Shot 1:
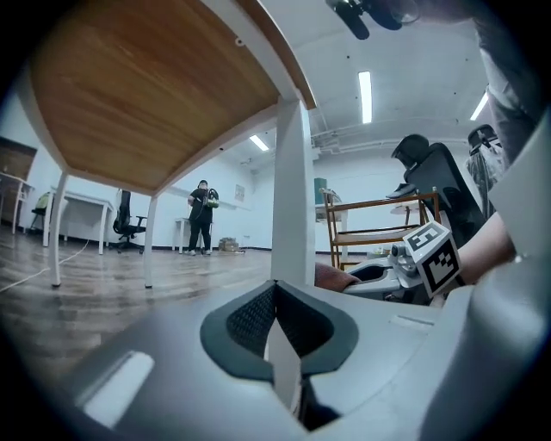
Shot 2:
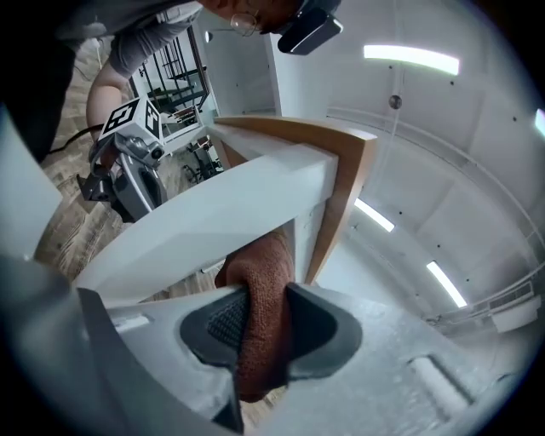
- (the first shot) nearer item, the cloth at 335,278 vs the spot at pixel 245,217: cloth at 335,278
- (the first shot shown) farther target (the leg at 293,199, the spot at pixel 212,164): spot at pixel 212,164
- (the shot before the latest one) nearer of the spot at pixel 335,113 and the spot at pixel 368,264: spot at pixel 368,264
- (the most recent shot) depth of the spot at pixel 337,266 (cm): 290.5
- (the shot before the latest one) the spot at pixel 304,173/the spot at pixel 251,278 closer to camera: spot at pixel 304,173
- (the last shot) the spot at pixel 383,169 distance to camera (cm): 209.0
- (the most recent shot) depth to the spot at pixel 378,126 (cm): 177.6
